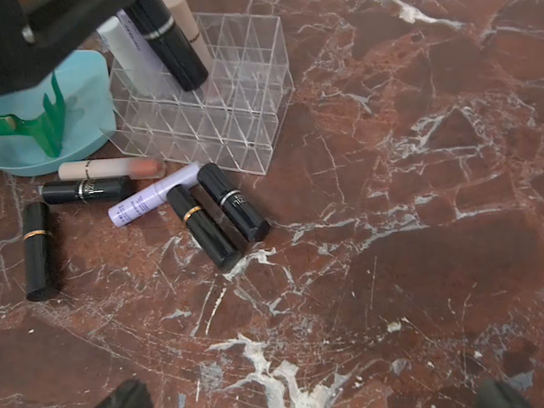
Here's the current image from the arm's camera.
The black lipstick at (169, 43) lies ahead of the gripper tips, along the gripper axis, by 6.2 in.
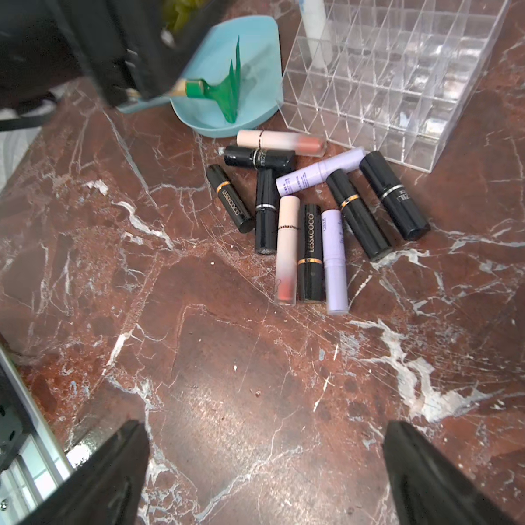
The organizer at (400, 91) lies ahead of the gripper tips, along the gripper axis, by 8.8 in.
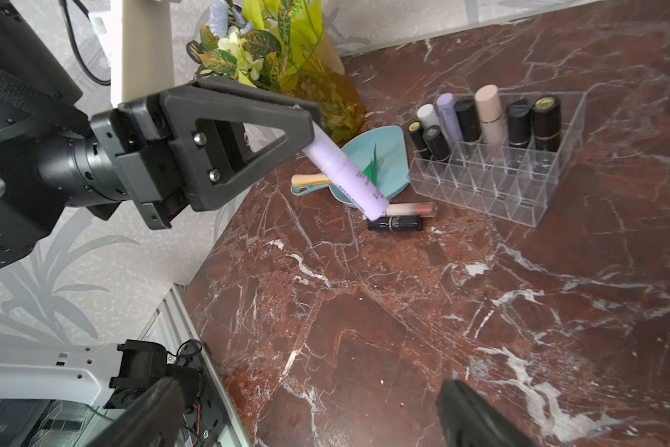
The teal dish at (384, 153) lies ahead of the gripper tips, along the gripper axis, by 16.3 in.
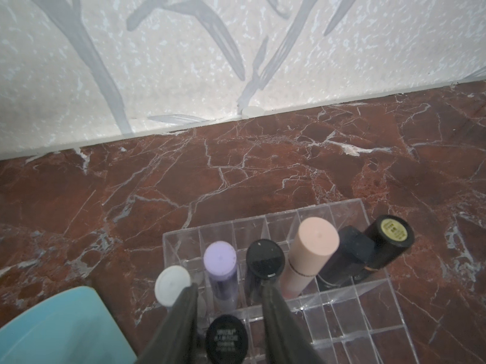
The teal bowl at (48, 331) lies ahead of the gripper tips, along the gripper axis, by 1.4 in.
